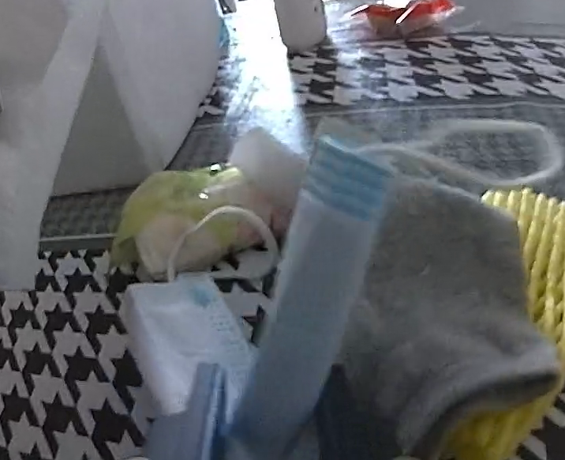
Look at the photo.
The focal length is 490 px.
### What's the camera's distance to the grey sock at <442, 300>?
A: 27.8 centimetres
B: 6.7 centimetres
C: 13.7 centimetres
C: 13.7 centimetres

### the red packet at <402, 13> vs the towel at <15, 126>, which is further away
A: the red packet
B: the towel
A: the red packet

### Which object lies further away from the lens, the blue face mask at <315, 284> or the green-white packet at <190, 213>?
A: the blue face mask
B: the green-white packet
B: the green-white packet

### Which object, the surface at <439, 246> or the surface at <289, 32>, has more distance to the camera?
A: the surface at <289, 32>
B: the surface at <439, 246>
A: the surface at <289, 32>

